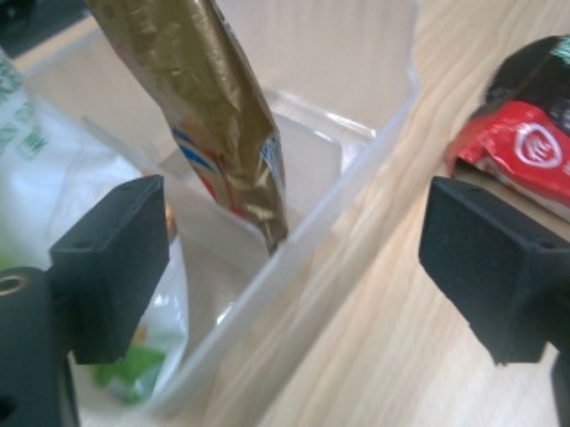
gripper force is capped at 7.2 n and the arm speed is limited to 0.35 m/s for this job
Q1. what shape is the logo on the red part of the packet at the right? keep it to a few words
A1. a rounded white outline

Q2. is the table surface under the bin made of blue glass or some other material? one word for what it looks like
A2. wood

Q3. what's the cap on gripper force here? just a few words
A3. 7.2 n

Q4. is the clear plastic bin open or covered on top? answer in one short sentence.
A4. it's open on top.

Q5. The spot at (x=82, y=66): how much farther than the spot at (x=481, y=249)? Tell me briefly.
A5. 10.5 cm behind.

